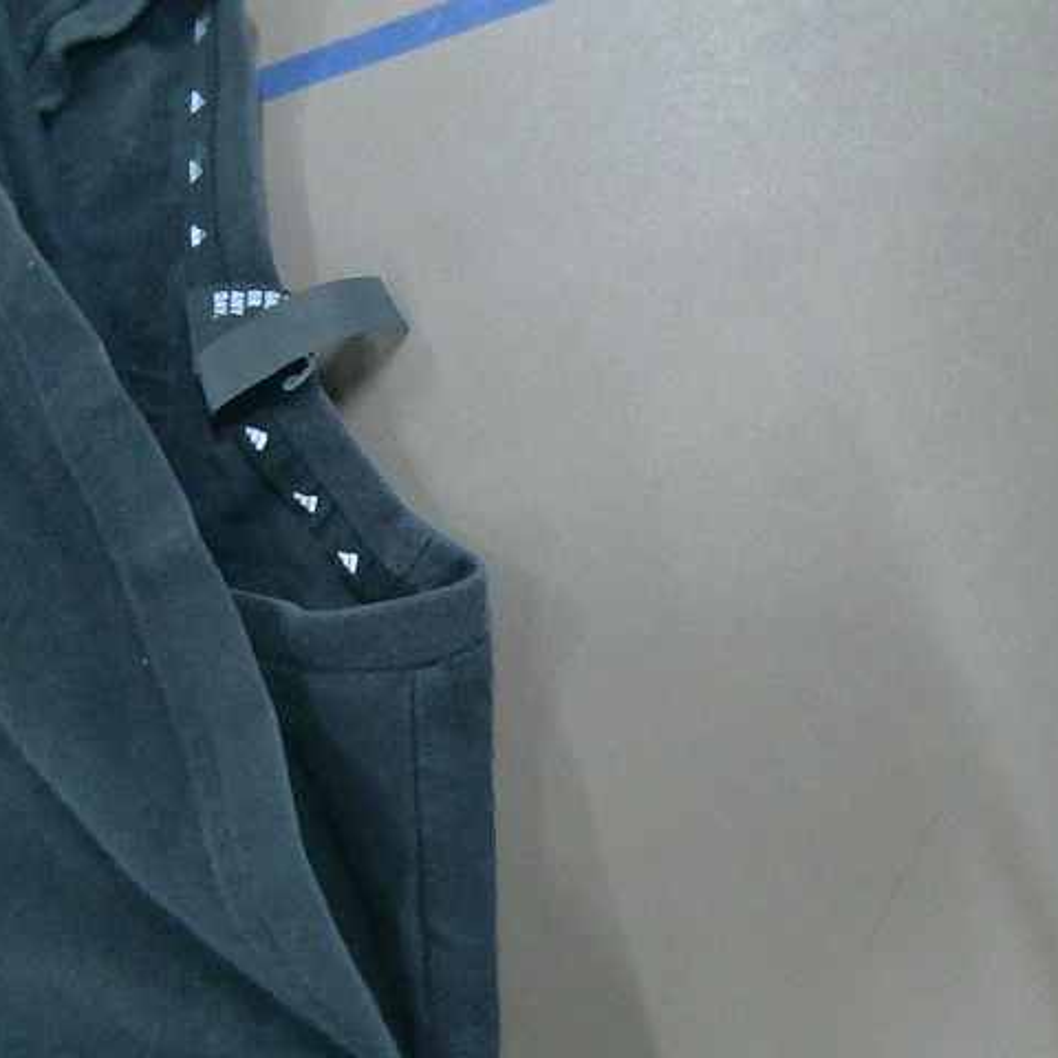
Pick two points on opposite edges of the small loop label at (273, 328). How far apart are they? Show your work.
Actual size ≈ 4.9 cm
Endpoints: (195, 354), (386, 293)
Size in the image = √((386 - 195)² + (354 - 293)²) = 201 px
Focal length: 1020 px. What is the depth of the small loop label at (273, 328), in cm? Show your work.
Depth = focal length · actual size / size in the image = 1020 · 4.9 / 201 = 24.9 cm
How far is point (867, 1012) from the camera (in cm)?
21.4
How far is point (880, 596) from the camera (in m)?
0.227
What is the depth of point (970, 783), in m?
0.218
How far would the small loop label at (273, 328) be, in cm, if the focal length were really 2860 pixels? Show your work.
Depth = focal length · actual size / size in the image = 2860 · 4.9 / 201 = 69.7 cm
